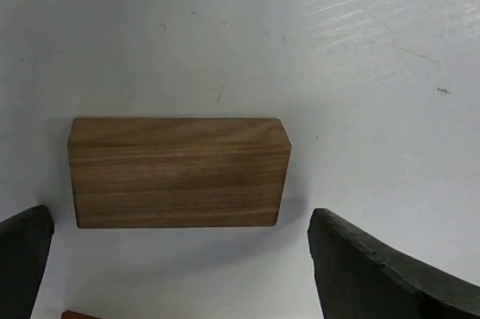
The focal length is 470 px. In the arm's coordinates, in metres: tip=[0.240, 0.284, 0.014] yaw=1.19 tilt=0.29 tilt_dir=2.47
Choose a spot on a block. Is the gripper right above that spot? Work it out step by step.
Block: at (143, 173)
Where the gripper would land: (176, 208)
Gap right in the picture ≈ -0.009 m
Gap up in the picture ≈ 0.025 m
Picture right, in the arm's axes = (cos(yaw), sin(yaw)) = (cos(1.19), sin(1.19)) = (0.372, 0.928)
Picture up, in the arm's axes = (-sin(yaw), cos(yaw)) = (-0.928, 0.372)
Move = gap right × picture right + gap up × picture up = -0.009 × (0.372, 0.928) + 0.025 × (-0.928, 0.372) = (-0.027, 0.001) m
Goal = tip + move = (0.240, 0.284) + (-0.027, 0.001) = (0.213, 0.285) m
Length of the move = √((-0.027)² + 0.001²) = 0.027 m
Lined up (within 0.02 m)? 0.027 ≥ 0.02, so no
